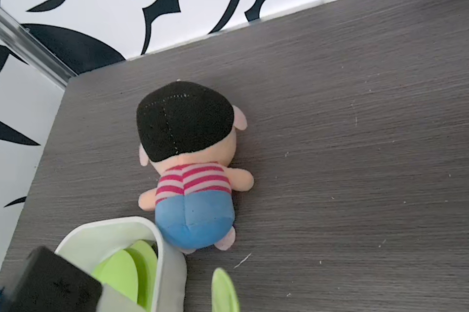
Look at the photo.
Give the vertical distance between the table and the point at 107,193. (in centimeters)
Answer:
0 centimetres.
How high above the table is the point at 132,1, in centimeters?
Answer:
8 centimetres.
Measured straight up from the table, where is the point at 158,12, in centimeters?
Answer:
5 centimetres.
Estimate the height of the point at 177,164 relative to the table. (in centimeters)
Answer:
7 centimetres.
